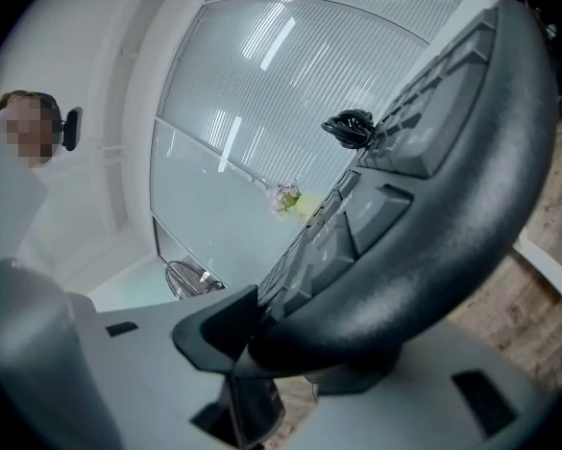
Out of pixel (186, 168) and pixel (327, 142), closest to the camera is pixel (327, 142).
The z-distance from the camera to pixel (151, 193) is 1.24 meters.
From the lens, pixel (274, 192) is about 0.49 meters away.
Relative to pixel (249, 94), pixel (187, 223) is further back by 0.58 meters.
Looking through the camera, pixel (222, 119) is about 0.68 meters away.
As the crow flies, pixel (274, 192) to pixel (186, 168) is 0.85 meters.
